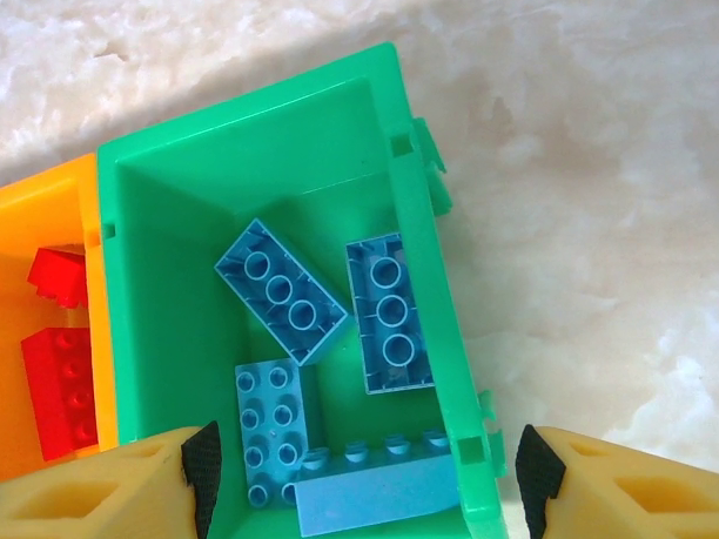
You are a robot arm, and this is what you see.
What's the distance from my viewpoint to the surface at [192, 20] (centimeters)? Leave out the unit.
27.3
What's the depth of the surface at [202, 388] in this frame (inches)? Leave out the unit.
7.4
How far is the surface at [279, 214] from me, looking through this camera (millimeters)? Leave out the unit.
235
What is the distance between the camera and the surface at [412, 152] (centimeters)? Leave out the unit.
13.8
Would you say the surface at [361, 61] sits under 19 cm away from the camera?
Yes
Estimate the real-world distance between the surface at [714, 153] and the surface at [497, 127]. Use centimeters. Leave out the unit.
8.5
